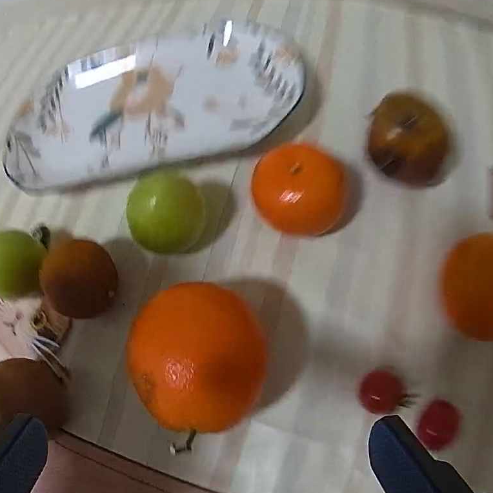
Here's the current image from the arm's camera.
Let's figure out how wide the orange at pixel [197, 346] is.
0.073 meters

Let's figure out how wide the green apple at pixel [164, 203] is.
0.049 meters

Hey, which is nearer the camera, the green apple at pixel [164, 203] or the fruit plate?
the green apple

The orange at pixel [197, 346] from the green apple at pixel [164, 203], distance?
0.092 meters

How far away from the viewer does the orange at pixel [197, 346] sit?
0.193 meters

